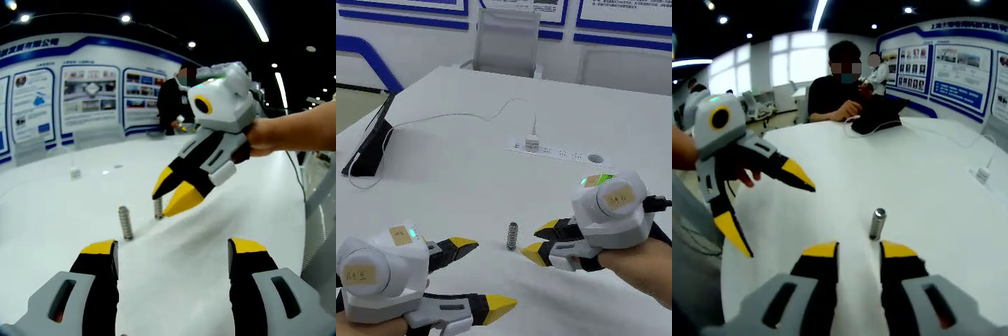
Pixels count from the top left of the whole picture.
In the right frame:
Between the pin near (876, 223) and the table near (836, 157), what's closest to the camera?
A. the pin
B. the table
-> A
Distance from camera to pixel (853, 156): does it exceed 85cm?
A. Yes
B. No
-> B
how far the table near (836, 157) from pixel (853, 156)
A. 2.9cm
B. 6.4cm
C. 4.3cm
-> C
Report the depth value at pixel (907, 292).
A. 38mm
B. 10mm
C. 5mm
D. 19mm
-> A
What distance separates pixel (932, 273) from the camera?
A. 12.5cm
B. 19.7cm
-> A
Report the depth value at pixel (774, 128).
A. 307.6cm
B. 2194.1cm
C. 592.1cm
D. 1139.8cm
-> A
